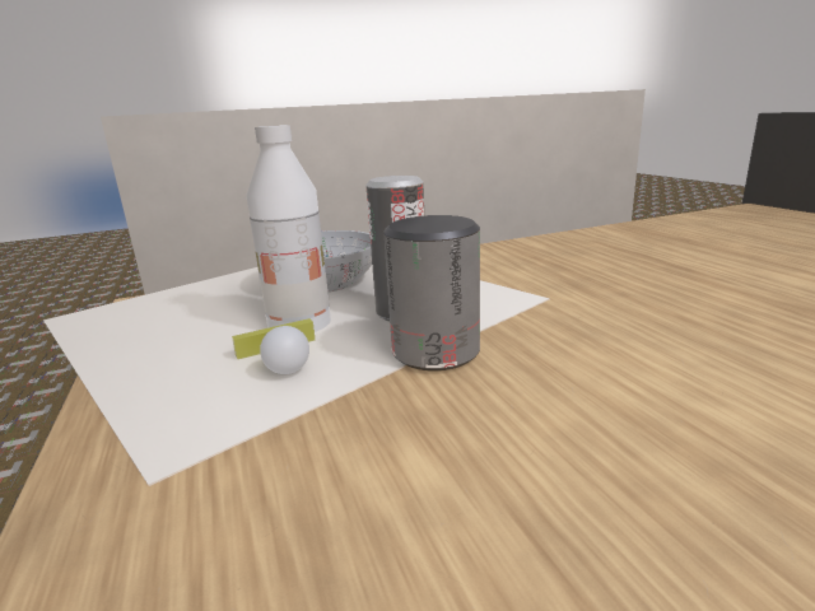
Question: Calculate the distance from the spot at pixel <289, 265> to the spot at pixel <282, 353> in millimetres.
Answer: 99 millimetres

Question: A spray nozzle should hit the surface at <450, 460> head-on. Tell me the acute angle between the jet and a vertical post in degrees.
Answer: 0°

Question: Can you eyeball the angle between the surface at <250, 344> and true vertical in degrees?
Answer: 1°

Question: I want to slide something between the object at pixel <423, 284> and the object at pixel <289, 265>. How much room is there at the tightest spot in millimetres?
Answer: 86 millimetres

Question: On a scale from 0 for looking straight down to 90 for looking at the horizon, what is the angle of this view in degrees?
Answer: 69°

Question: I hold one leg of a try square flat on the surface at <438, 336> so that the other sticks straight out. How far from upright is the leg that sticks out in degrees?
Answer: 90°

